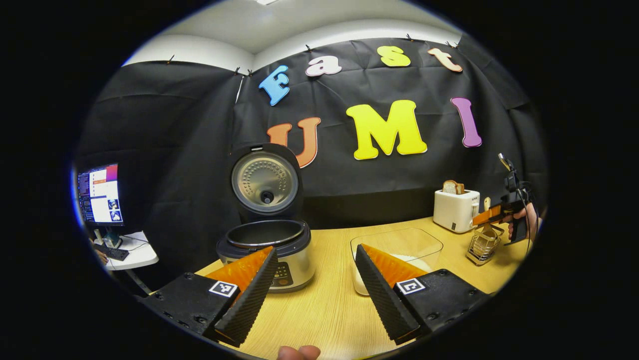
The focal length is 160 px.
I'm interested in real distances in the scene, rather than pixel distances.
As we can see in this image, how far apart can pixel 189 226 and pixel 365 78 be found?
1305mm

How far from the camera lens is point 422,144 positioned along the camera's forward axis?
0.547m

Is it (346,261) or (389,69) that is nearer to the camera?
(346,261)

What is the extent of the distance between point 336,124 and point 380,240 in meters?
0.599

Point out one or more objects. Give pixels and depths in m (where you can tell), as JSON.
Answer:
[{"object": "wire chopstick holder", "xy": [482, 246]}, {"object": "wooden table", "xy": [329, 310]}, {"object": "rice cooker", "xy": [299, 264], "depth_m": 0.247}, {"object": "clear rice container", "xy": [394, 250]}]

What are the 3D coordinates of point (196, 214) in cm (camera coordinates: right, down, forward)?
(-68.0, 20.6, 67.3)

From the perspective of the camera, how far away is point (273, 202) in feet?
1.407

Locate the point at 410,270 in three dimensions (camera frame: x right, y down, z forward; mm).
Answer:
(65, 72, 81)

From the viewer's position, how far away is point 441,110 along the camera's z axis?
19.07 inches

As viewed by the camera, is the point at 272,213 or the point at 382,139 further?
the point at 382,139

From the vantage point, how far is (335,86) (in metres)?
0.692

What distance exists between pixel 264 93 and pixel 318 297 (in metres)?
1.211

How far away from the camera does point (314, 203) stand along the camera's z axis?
2.392ft

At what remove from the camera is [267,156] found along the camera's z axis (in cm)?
38.5

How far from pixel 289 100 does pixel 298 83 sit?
0.152 m

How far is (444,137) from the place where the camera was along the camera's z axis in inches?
19.67

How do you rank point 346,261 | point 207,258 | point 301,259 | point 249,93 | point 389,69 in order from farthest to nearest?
1. point 249,93
2. point 207,258
3. point 389,69
4. point 346,261
5. point 301,259

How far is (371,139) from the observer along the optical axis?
0.638 metres
